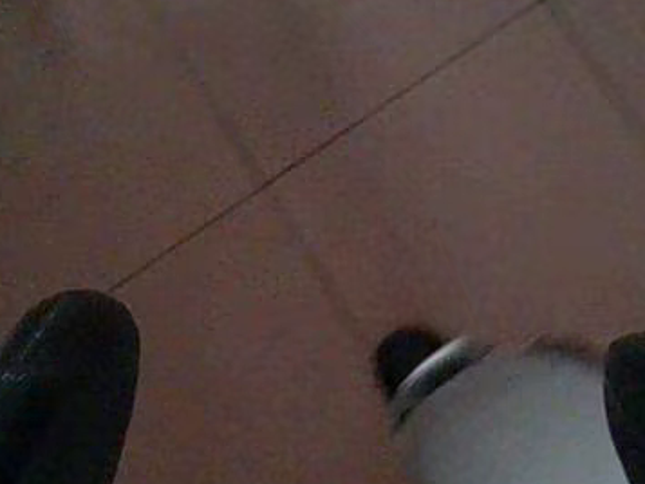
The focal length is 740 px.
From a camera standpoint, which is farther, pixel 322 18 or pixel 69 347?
pixel 322 18

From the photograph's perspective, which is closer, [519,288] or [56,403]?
[56,403]

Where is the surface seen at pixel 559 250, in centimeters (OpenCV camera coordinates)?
(19.5, 0.7, 60.7)

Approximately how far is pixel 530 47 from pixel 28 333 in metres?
0.609

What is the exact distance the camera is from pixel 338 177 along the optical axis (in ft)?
2.108

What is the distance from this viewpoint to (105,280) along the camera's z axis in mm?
661

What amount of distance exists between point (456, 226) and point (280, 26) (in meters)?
0.232

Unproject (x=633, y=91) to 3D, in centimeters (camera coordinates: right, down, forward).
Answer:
(25.6, -12.3, 61.5)

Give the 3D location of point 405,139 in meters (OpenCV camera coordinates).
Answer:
(0.071, -0.086, 0.637)

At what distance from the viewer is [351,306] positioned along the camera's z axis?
63.6 centimetres

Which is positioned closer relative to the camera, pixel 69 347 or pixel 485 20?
pixel 69 347

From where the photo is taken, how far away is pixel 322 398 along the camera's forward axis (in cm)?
63.1

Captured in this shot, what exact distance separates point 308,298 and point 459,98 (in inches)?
8.39

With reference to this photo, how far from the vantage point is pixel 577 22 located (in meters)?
0.626

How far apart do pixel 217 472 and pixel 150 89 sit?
344mm

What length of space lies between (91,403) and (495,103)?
589mm

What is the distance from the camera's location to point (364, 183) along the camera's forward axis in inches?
25.15

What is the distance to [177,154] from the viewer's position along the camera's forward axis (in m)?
0.662

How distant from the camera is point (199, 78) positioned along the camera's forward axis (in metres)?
0.665

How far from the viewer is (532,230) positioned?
0.613 metres

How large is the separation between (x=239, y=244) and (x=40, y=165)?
0.197 meters
